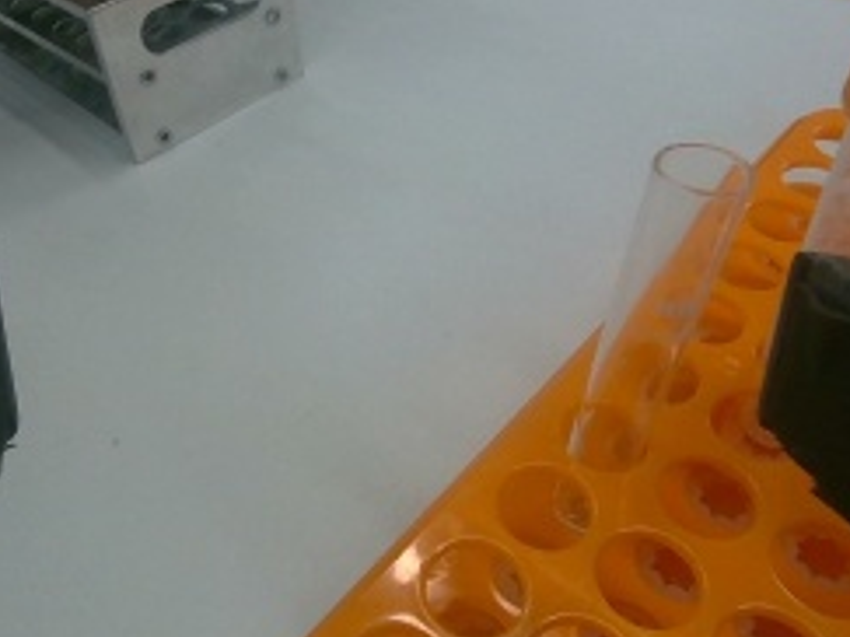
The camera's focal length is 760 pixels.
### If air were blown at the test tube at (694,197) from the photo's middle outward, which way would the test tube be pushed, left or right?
right

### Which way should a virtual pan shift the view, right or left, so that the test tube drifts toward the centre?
right

